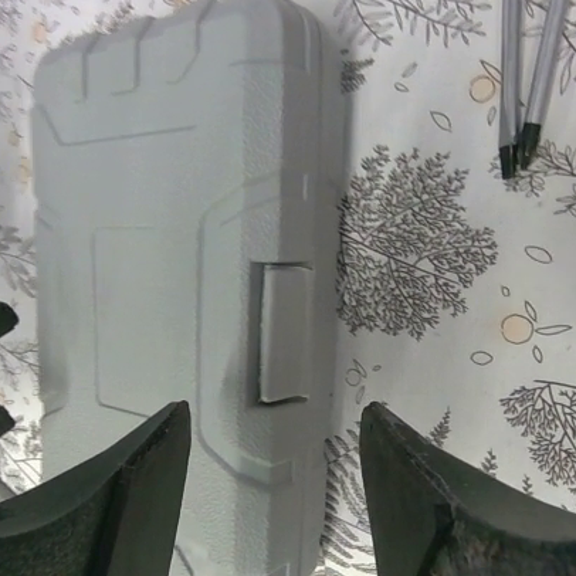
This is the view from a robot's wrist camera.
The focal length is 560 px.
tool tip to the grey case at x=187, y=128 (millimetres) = 90
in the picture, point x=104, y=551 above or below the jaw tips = below
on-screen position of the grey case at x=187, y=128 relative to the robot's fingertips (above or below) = above
